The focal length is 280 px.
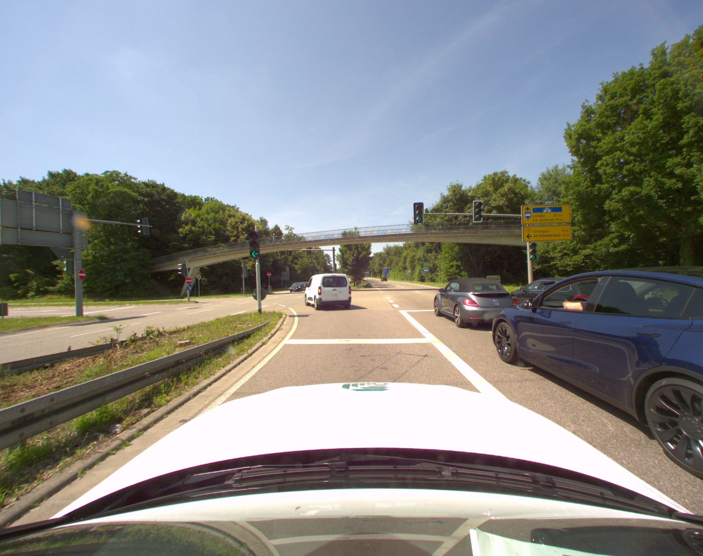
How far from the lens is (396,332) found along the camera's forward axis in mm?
7789

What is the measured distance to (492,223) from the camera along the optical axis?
31.6 metres

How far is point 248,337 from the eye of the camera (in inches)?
290

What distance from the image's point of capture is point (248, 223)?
55.8 meters

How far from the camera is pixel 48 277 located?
46.9m

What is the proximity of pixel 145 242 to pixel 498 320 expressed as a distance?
5644cm

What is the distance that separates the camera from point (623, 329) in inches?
106

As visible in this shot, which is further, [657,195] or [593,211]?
[593,211]

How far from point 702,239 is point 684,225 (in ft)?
23.2

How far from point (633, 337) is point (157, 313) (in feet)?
71.6

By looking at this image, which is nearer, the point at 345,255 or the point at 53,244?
the point at 53,244

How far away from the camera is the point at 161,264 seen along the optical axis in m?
44.0

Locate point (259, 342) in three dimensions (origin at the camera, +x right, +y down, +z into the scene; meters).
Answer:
(-2.15, 1.50, 6.80)

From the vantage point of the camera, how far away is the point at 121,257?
4124 cm

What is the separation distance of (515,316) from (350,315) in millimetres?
7750

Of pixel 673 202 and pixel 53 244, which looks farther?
pixel 673 202

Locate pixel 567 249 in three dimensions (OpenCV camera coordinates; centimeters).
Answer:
(1829, -237, 2340)

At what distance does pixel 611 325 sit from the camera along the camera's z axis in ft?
9.35

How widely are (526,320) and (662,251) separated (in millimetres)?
26315

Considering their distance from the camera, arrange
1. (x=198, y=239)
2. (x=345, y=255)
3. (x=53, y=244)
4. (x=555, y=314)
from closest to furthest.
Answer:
(x=555, y=314) → (x=53, y=244) → (x=345, y=255) → (x=198, y=239)

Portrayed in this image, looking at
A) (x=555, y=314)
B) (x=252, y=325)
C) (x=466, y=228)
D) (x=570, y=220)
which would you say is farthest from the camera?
(x=466, y=228)

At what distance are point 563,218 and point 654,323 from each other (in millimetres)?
18805

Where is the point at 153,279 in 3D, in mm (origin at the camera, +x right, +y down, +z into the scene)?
(-33053, 185, 49022)
